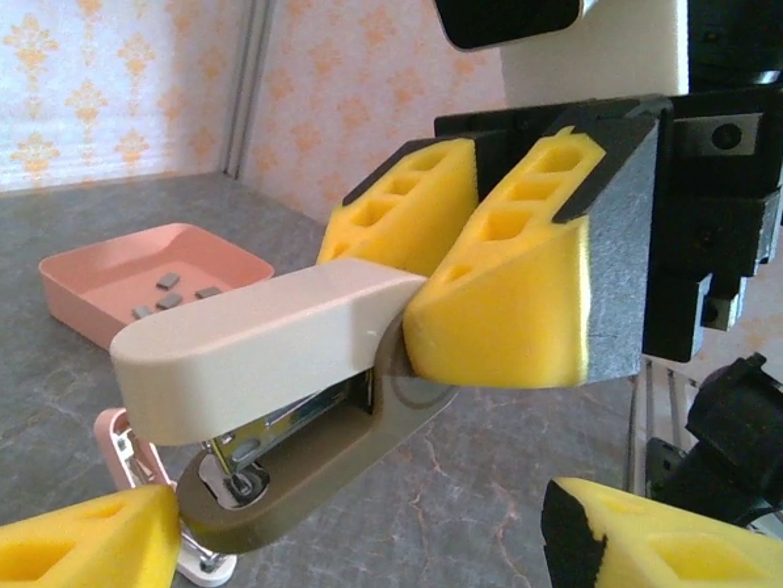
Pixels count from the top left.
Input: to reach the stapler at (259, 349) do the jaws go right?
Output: No.
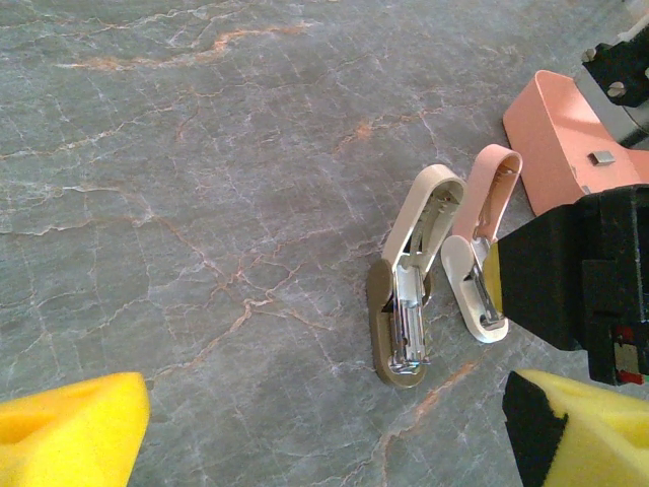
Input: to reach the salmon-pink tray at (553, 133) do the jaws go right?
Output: Yes.
